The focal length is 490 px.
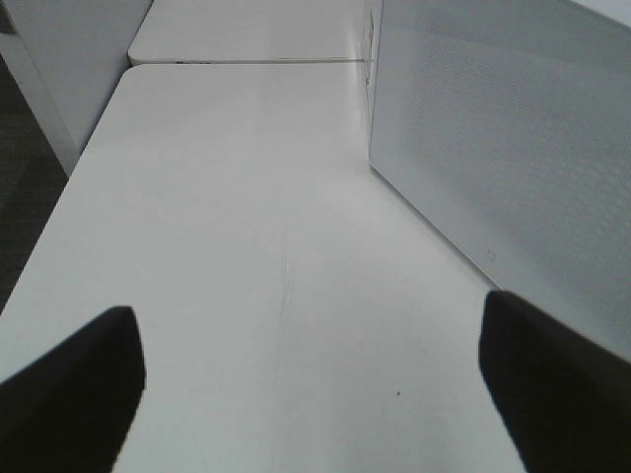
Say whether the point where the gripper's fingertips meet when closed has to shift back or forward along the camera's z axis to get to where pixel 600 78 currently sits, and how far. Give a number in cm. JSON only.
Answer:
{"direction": "forward", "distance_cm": 15.8}

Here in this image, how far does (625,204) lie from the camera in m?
0.294

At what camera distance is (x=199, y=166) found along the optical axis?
1.886 ft

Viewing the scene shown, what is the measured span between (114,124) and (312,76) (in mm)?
274

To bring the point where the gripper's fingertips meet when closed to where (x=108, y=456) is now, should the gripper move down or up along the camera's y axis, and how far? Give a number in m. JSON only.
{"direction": "down", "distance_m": 0.020}

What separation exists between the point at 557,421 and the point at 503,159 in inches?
12.05

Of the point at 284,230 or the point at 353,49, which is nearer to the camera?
the point at 284,230

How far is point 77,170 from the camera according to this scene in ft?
1.890

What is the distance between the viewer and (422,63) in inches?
16.09

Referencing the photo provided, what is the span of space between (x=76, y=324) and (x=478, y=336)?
14.08 inches

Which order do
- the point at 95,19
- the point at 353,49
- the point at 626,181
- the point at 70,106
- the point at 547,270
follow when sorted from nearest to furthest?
the point at 626,181, the point at 547,270, the point at 70,106, the point at 95,19, the point at 353,49

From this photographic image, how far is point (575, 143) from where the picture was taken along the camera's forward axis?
309mm

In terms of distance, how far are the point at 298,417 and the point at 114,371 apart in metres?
0.301

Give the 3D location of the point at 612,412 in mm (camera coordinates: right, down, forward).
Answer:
(45, 29, 73)

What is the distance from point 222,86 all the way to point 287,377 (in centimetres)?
43.7

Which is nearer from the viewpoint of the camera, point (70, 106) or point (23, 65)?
point (23, 65)

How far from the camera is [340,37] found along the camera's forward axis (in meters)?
0.760

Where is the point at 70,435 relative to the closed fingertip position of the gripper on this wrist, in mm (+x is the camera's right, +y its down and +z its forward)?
(-44, 8, -32)

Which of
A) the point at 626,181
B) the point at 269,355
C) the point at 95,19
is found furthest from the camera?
the point at 95,19

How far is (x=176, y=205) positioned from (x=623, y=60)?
422 millimetres

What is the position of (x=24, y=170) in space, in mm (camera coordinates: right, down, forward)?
(-974, -148, 1654)

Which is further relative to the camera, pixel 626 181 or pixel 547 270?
pixel 547 270

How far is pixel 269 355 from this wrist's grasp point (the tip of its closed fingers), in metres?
0.308

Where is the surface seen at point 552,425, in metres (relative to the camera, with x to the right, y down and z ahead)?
(0.045, 0.039, 0.092)

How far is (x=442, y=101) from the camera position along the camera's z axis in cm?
40.4

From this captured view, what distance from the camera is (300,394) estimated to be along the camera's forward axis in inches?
15.38

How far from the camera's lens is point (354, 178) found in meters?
0.553
